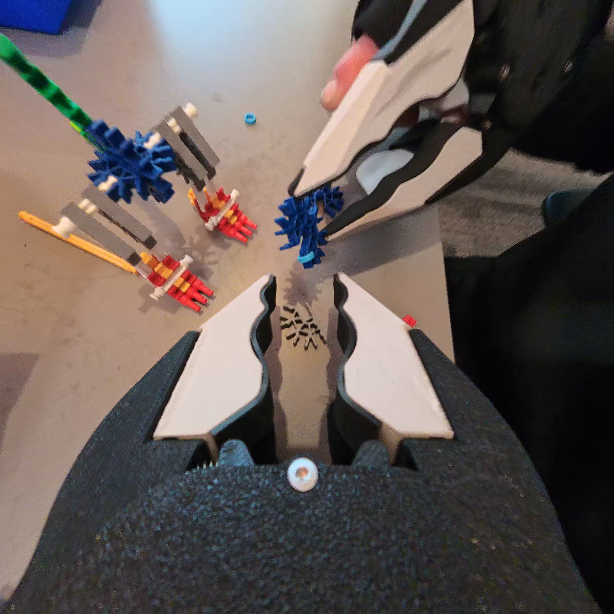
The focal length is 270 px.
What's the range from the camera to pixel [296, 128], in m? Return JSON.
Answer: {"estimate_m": 0.231}
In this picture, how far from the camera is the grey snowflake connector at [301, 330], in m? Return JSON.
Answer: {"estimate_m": 0.175}
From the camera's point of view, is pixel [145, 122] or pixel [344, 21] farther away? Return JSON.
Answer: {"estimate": "pixel [344, 21]"}
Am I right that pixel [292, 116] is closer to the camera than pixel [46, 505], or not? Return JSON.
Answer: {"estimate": false}
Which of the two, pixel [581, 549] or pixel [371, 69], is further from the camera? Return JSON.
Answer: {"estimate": "pixel [581, 549]"}
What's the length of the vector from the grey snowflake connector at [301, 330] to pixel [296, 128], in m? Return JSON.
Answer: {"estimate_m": 0.181}
